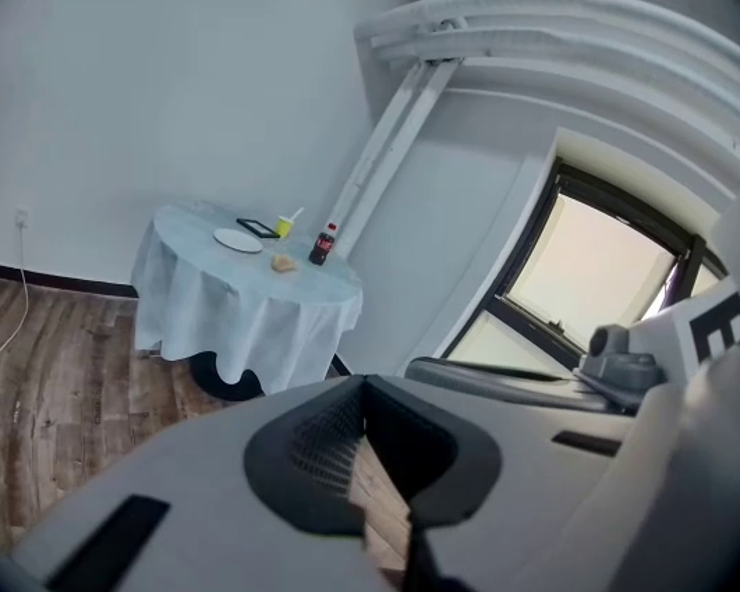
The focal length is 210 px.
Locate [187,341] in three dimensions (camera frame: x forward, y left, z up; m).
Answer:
(0.402, 0.432, -0.122)

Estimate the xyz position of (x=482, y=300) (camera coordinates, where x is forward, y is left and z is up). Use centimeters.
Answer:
(105.4, -59.6, -3.0)

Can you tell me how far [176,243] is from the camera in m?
0.365

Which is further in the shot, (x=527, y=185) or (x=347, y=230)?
(x=347, y=230)

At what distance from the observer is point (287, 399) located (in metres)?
0.082

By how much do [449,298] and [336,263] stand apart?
0.529 m

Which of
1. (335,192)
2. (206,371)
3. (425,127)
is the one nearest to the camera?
(206,371)

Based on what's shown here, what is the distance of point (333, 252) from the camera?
1029 mm

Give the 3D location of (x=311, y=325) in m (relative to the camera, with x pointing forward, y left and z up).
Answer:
(0.537, 0.152, -0.078)

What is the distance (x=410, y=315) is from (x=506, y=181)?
773mm

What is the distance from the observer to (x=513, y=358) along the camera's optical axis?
1031mm

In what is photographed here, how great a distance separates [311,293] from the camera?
0.542 metres

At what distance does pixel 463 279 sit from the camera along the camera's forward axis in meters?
0.897

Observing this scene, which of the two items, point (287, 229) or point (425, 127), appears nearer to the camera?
point (287, 229)

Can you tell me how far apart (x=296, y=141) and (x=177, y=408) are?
1.462 m

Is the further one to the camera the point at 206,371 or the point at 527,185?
the point at 206,371

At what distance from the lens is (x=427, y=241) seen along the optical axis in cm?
100.3

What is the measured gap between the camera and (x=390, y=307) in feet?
3.641

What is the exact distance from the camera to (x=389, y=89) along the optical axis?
42.44 inches

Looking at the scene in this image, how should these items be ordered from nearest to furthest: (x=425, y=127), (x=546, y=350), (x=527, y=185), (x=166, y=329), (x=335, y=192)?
(x=166, y=329) → (x=527, y=185) → (x=546, y=350) → (x=425, y=127) → (x=335, y=192)

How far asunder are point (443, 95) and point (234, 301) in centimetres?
152.5

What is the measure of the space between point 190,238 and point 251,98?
2.900ft

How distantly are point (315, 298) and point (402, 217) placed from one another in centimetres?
77.4
